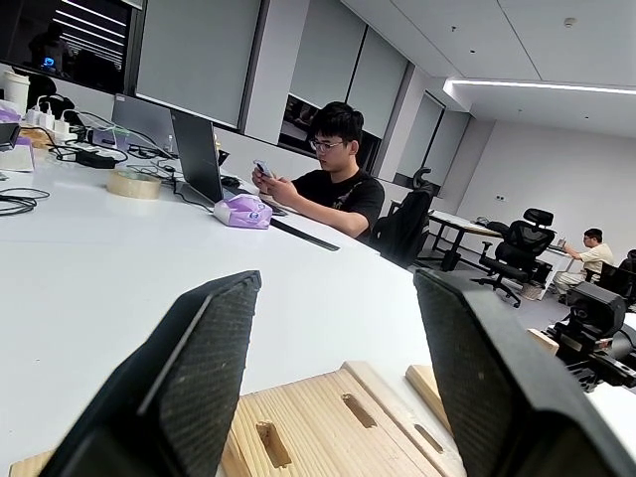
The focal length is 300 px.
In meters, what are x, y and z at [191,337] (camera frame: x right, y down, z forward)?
(-0.028, 0.016, 0.061)

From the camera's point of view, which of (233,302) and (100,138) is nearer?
(233,302)

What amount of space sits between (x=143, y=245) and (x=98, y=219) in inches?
5.23

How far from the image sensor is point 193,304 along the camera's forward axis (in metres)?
0.07

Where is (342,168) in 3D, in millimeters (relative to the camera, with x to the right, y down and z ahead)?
(56, -377, 1265)

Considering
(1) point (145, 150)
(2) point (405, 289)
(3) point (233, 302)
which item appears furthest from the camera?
(1) point (145, 150)

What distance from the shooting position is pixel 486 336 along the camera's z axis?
61mm

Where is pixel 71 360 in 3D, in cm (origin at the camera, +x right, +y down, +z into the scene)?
(-21.8, 8.6, 25.4)

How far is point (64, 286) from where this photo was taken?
0.34 meters

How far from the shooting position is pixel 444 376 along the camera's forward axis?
0.260 feet

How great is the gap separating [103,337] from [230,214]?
48.6cm

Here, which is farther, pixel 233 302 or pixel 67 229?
pixel 67 229

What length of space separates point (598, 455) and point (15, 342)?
0.37 metres

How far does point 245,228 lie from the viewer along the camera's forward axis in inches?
30.39

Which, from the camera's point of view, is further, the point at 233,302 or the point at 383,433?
the point at 383,433

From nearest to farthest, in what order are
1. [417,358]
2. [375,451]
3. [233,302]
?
[233,302]
[375,451]
[417,358]

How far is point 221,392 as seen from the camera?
7.3cm

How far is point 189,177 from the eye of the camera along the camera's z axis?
40.50 inches

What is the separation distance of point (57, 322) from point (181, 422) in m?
0.33

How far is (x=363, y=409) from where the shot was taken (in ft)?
0.91

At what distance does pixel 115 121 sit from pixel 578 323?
1.69m

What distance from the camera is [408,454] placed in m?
0.24

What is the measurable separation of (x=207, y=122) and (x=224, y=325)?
857mm
